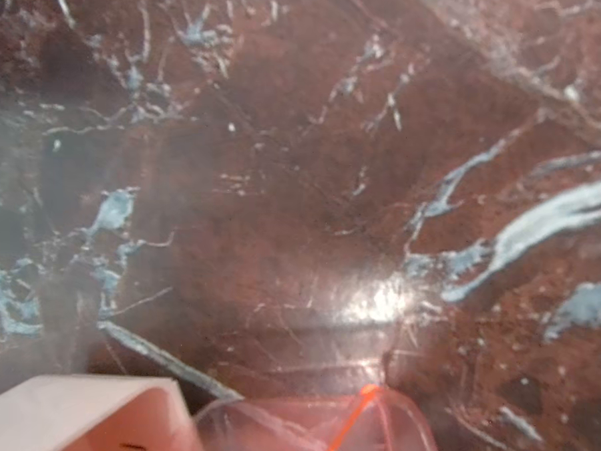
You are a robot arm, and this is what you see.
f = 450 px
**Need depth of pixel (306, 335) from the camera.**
Around 10.7 cm.

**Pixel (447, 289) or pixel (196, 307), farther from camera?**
Pixel (196, 307).

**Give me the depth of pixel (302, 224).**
Around 10.1 cm.

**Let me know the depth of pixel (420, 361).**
Around 9.5 cm.

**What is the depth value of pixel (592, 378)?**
Around 7.8 cm.

